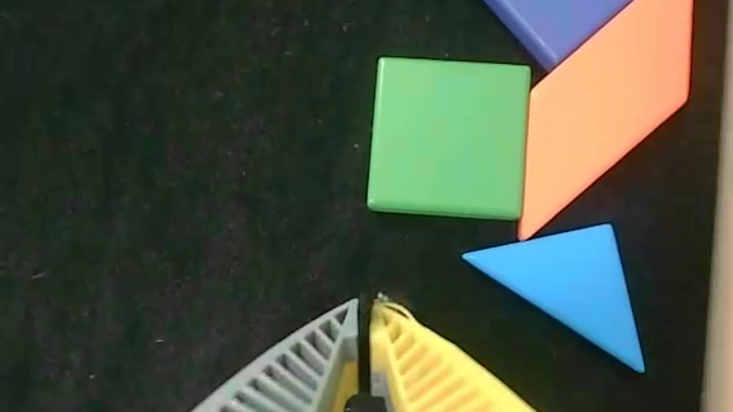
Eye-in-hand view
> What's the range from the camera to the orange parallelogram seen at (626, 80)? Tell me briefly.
Somewhere near 130 millimeters.
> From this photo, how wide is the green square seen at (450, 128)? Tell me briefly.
34 millimeters wide.
